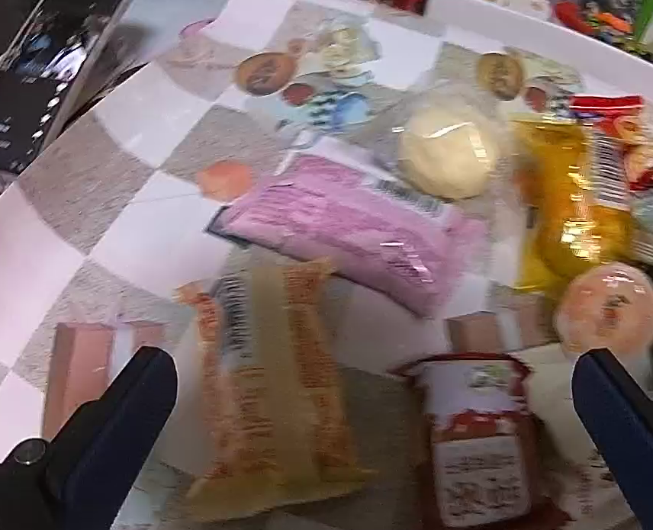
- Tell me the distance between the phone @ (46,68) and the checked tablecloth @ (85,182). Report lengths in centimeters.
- Close to 10.0 cm.
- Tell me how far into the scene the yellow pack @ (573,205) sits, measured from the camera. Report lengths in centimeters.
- About 20.6 cm from the camera.
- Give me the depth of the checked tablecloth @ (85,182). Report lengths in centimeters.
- I'd estimate 21.8 cm.
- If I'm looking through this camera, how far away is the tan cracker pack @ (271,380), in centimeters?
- Maybe 14.7 cm.
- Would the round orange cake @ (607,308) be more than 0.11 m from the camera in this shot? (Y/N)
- Y.
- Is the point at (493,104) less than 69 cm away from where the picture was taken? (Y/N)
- Y.
